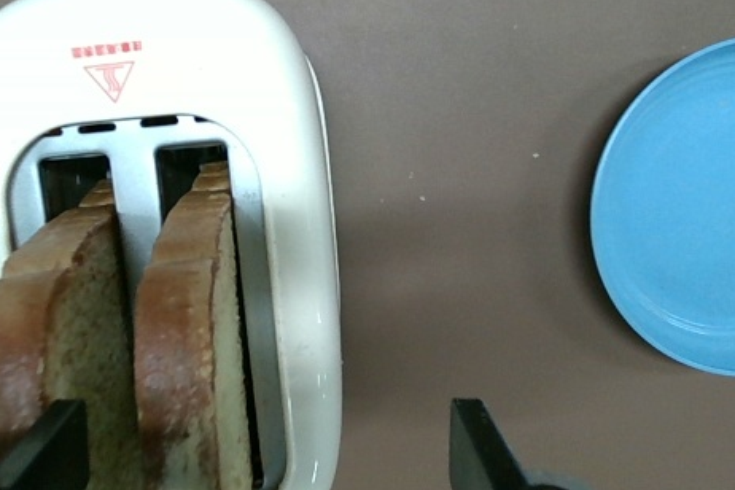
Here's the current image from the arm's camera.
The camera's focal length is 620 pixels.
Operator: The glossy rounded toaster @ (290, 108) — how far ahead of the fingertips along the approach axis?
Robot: 5.7 cm along the approach axis.
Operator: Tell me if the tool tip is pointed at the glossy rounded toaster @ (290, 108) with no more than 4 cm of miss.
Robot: Nope.
